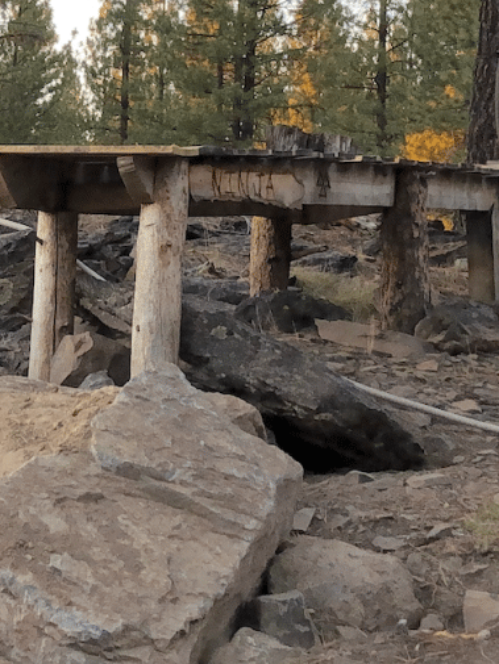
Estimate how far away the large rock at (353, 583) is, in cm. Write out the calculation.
Edges: (269, 566), (422, 612)
True span ≈ 40.2 cm
Span in the image = √((422 - 269)² + (612 - 566)²) = 160 px
Focal length ≈ 1110 px
Depth = focal length · true span / span in the image = 1110 · 40.2 / 160 = 278.9 cm
